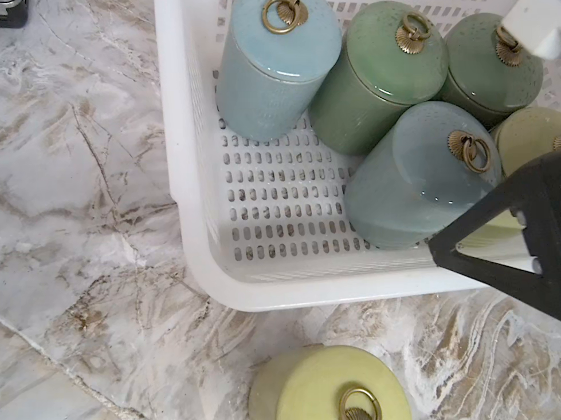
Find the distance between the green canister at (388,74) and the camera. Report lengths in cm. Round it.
26
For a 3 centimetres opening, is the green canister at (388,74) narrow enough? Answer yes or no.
No.
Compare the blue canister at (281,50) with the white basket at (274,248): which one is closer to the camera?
blue canister
